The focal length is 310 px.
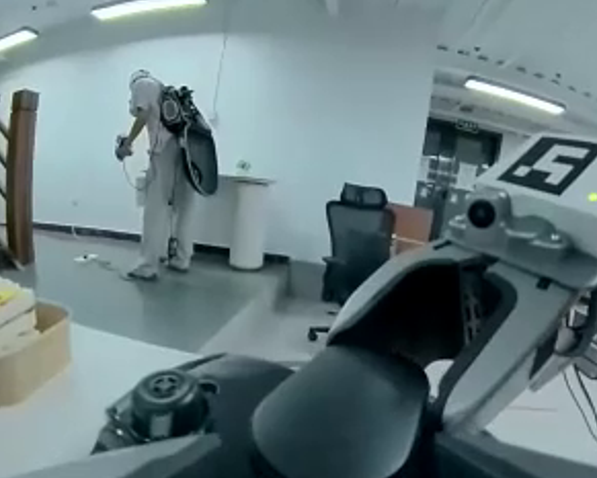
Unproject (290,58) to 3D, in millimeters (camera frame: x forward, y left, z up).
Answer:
(2760, 98, 1695)

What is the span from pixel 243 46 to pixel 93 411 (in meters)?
3.312

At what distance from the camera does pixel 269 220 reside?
9.730 ft

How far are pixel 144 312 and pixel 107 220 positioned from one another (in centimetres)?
228.0

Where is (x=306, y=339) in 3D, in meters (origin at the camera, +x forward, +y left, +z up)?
(2.045, -0.051, -0.692)

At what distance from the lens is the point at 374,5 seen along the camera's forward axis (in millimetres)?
2574

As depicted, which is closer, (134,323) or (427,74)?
(134,323)

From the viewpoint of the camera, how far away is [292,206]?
2920mm

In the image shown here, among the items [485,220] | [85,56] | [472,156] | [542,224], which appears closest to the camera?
[542,224]

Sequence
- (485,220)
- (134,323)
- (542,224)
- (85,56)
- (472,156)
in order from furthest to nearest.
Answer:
1. (472,156)
2. (85,56)
3. (134,323)
4. (485,220)
5. (542,224)

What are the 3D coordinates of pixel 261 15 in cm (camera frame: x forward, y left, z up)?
(274.7, 38.7, 217.9)

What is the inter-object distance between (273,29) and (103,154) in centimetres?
219.2

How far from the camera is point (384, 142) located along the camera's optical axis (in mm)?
2737

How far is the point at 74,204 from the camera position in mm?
3320

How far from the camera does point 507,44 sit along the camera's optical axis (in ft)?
8.505

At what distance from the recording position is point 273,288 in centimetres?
240.1

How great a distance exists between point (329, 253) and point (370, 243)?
0.823 metres

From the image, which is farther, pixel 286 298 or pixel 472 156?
pixel 472 156

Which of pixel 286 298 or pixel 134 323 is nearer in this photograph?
pixel 134 323

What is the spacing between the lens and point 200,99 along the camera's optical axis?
9.630ft

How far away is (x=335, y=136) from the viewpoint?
278.9cm

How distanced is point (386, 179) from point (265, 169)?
112.3 cm

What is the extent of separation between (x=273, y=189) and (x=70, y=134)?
2.574 meters
